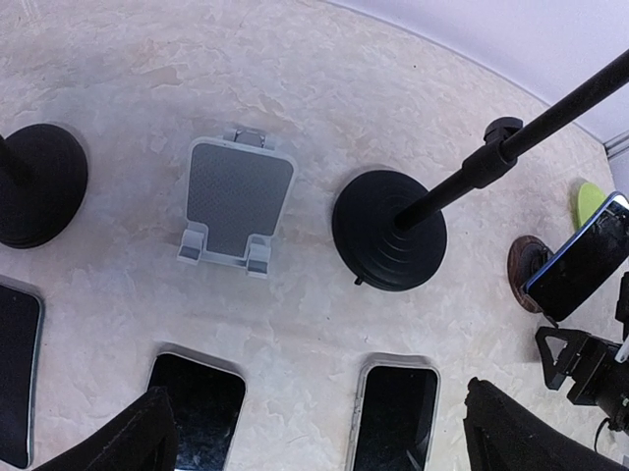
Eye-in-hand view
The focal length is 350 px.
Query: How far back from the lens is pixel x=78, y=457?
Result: 5 centimetres or so.
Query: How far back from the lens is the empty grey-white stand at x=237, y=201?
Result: 21 centimetres or so.
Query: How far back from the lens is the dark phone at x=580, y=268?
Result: 27 centimetres or so.
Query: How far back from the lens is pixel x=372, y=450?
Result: 24 centimetres or so.
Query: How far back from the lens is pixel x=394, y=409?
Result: 26 centimetres or so.
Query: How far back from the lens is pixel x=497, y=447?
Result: 7 centimetres or so.
